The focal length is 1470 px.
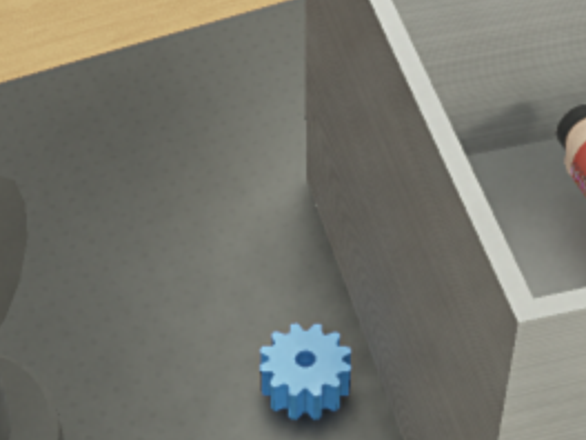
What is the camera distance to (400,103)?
0.632 metres

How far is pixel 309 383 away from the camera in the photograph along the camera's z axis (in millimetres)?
754

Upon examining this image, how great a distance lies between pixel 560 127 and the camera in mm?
836

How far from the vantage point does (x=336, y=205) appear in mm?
810
